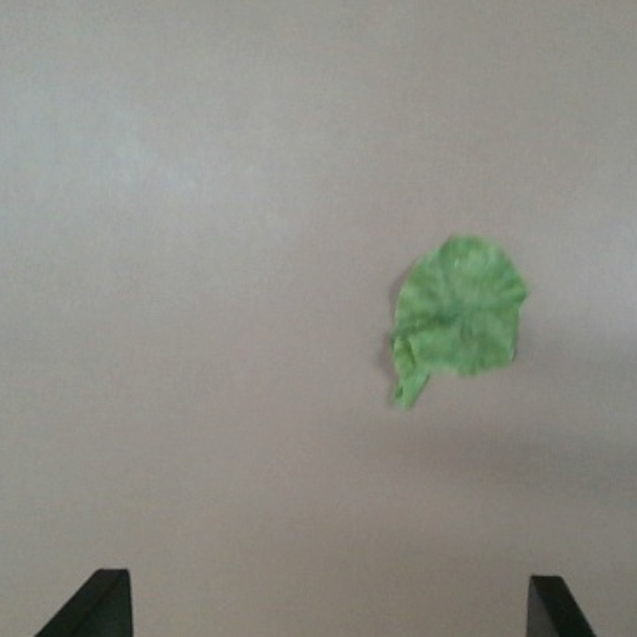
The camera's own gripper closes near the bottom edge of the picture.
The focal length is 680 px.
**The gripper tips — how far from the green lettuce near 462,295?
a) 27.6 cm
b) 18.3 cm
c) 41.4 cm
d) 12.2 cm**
c) 41.4 cm

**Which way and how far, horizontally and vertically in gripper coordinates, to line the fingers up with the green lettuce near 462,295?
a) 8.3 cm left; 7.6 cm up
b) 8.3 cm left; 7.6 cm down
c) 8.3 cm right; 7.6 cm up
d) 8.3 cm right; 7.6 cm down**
c) 8.3 cm right; 7.6 cm up

